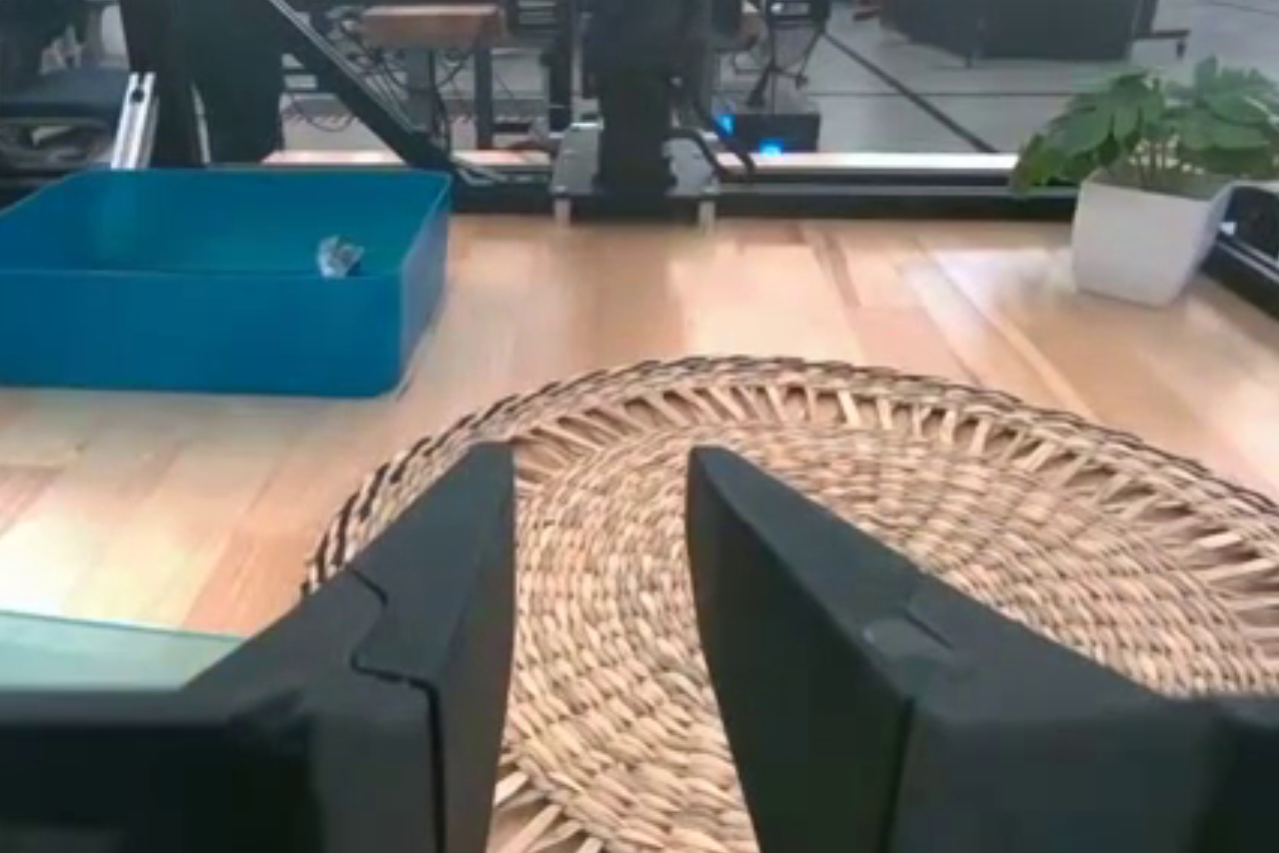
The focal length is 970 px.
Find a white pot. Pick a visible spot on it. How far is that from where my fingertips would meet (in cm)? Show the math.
Where the fingertips would meet: at (609, 501), depth ≈ 10.9 cm
White pot: at (1142, 232), depth ≈ 55.2 cm
Forward = object depth - fingertip depth = 55.2 - 10.9 = 44.3 cm
Right of the fingertips ≈ 35.1 cm
Down from the fingertips ≈ -7.8 cm
Straight-line distance = sqrt(forward^2 + right^2 + down^2) = sqrt(44.3^2 + 35.1^2 + (-7.8)^2) = 57.1 cm
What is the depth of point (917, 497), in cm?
38.6
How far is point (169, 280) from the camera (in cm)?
46.4
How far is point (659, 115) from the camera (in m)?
0.704
